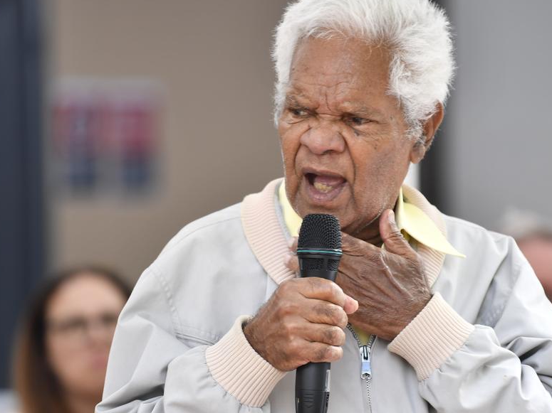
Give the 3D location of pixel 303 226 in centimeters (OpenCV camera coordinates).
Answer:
(3, 2, 244)

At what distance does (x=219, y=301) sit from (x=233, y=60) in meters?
7.75

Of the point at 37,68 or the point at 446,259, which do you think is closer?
the point at 446,259

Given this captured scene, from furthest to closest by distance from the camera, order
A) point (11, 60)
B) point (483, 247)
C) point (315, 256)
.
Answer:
point (11, 60) > point (483, 247) > point (315, 256)

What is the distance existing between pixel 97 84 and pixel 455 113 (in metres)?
1.83

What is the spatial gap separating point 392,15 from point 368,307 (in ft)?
1.27

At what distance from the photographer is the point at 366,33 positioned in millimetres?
2564

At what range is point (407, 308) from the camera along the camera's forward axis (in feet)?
8.32

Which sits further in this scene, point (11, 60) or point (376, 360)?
point (11, 60)

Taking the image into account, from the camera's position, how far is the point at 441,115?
288 cm

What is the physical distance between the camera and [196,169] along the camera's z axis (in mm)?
10267

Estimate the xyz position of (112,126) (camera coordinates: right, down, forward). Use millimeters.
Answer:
(-826, -404, 9994)

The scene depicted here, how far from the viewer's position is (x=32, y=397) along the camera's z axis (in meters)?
5.12

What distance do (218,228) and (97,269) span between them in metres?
2.81

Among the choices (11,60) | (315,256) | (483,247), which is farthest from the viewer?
(11,60)

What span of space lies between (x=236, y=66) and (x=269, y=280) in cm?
774

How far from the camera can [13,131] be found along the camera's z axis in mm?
9692

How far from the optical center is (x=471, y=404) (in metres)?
2.46

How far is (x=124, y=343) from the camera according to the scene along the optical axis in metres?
2.57

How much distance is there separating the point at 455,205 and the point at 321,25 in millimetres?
6841

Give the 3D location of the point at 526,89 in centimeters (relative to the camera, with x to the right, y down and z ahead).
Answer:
(121, -56, 950)

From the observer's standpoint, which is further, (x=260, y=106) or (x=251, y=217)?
(x=260, y=106)

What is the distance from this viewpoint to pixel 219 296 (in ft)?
8.69
